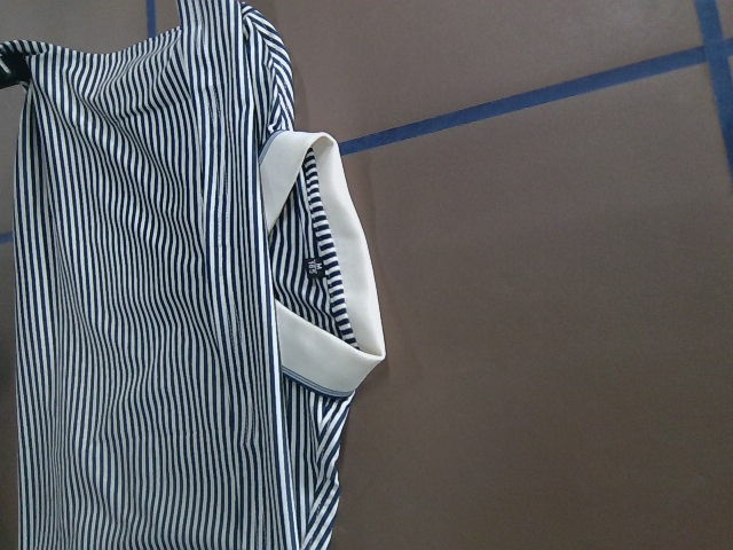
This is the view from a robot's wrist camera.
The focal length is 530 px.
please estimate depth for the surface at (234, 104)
36.7 centimeters
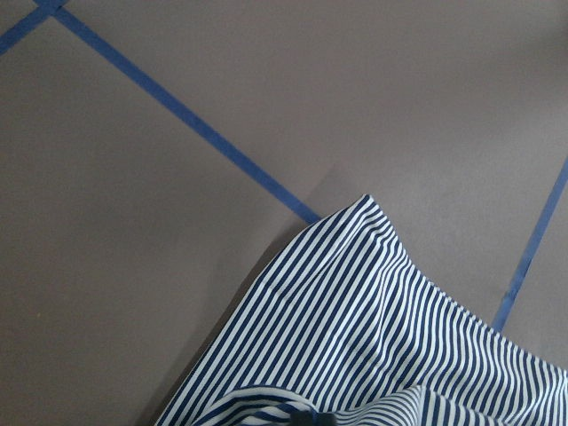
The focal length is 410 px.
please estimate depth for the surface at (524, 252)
33.9 centimeters
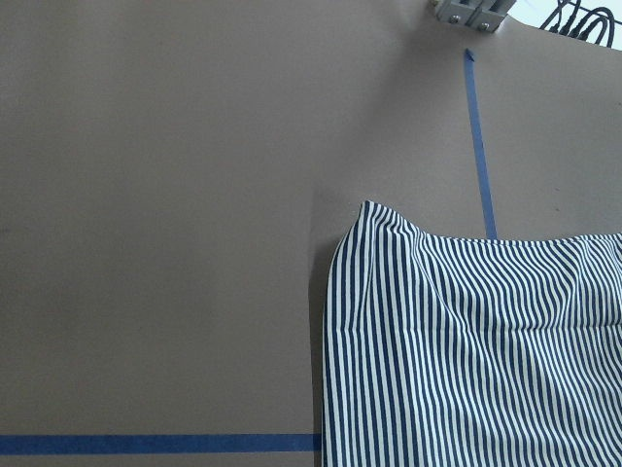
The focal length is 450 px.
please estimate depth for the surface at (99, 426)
25.5 centimeters
